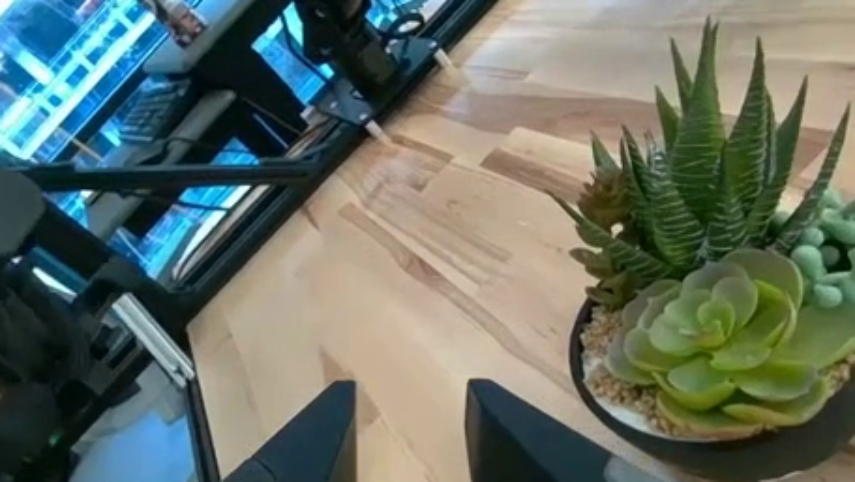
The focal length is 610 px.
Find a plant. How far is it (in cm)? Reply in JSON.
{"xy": [726, 340], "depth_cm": 18.9}
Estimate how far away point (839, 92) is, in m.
0.31
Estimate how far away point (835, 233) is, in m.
0.20
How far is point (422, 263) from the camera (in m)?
0.46
